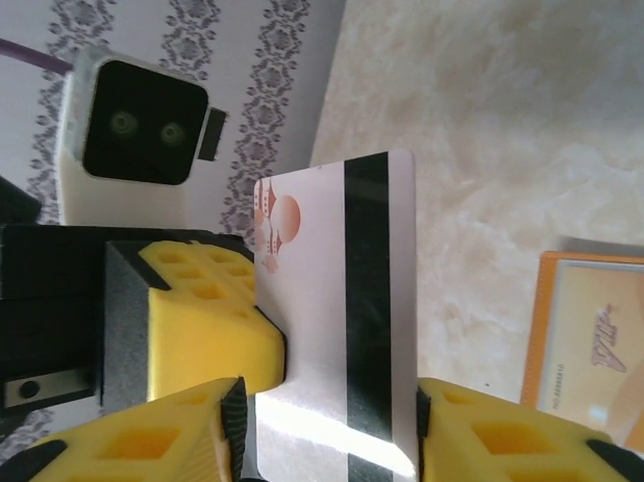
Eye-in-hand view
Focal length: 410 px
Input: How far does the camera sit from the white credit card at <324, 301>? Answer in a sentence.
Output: Seen from the camera, the white credit card at <324, 301> lies at a depth of 9.5 cm.
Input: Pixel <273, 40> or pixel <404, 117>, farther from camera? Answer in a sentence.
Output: Looking at pixel <273, 40> and pixel <404, 117>, the one further back is pixel <273, 40>.
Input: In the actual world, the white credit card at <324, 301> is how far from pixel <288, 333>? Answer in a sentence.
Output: Taking depth into account, the white credit card at <324, 301> and pixel <288, 333> are 1.8 cm apart.
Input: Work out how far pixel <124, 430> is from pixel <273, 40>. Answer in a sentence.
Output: The distance from pixel <124, 430> to pixel <273, 40> is 67.3 cm.
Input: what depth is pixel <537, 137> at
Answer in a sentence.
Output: In this image, the depth of pixel <537, 137> is roughly 28.1 cm.
